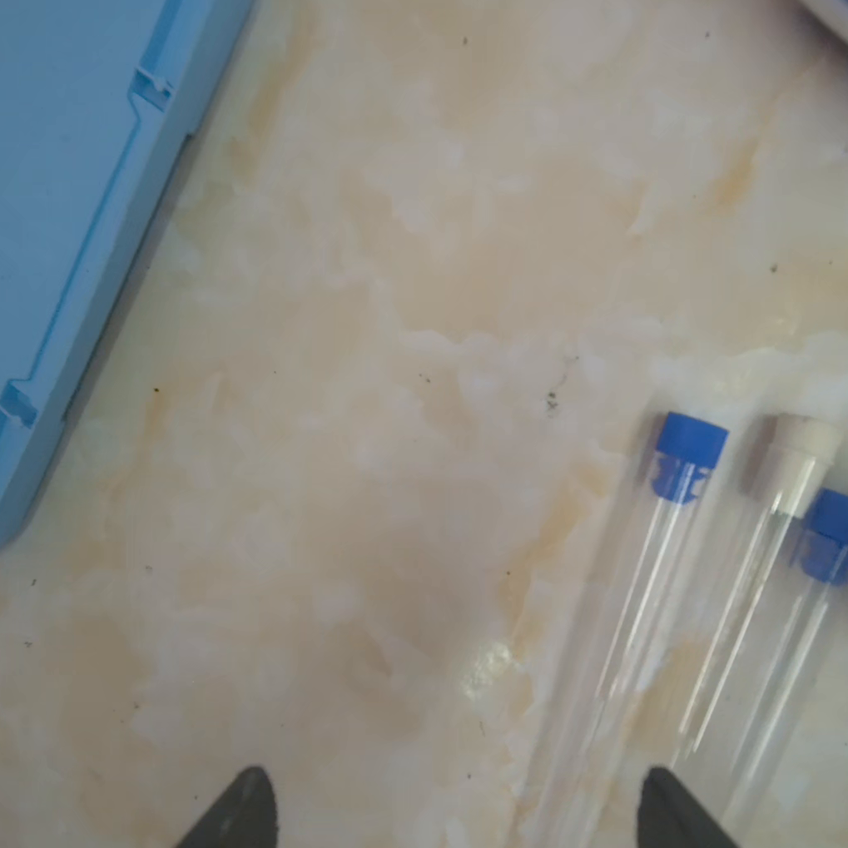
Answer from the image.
Would a person facing the camera see the blue-capped test tube at x=618, y=636 to the right of the blue lid at x=846, y=525? Format: JSON
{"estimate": "yes"}

Which side of the blue lid at x=846, y=525 is the blue-capped test tube at x=618, y=636 not on, left or right? Format: JSON
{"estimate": "right"}

